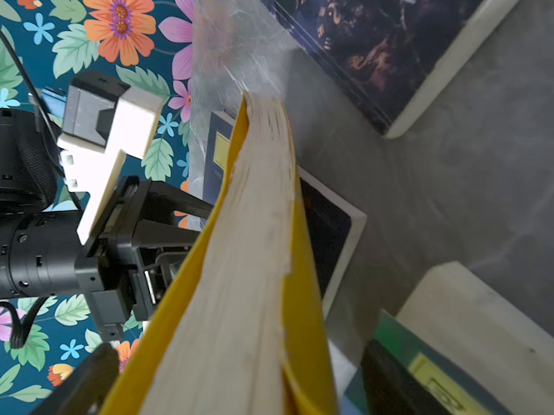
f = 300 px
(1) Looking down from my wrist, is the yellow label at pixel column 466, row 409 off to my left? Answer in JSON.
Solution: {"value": false}
